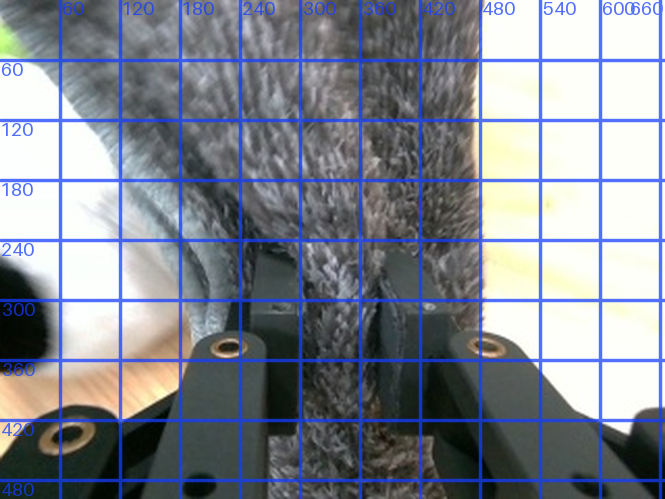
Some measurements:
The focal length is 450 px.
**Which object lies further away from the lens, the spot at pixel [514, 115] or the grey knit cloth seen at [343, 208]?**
The spot at pixel [514, 115]

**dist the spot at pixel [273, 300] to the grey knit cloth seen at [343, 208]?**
2.4 centimeters

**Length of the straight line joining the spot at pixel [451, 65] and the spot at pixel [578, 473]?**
8.0 centimeters

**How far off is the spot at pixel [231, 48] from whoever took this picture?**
8.4 centimeters

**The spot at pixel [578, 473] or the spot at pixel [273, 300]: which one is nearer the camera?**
The spot at pixel [578, 473]

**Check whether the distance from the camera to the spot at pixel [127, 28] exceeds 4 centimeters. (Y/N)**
Y

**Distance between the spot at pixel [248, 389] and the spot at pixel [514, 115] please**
20.2 centimeters

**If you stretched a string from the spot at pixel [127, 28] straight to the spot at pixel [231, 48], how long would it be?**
2.1 centimeters

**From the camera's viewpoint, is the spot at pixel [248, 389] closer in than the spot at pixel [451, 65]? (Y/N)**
Y

